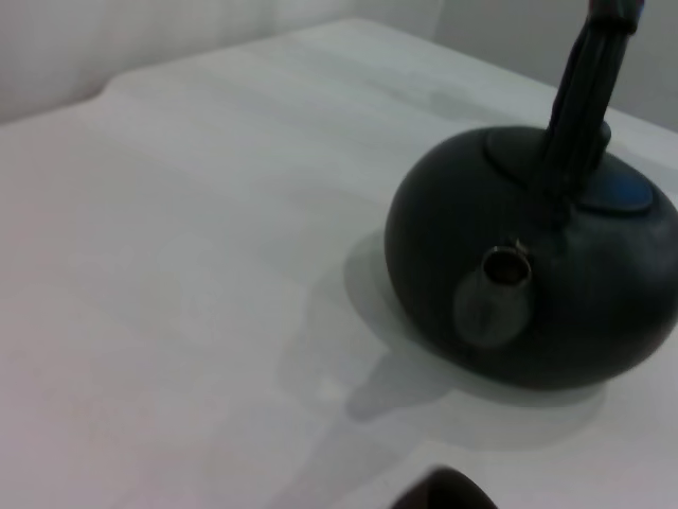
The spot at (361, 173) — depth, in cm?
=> 43.7
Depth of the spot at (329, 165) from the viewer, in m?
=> 0.437
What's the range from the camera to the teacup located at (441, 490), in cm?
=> 23.5
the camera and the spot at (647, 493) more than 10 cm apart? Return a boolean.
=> True
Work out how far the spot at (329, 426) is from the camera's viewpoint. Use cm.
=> 25.0
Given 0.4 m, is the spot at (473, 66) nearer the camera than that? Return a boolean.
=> False
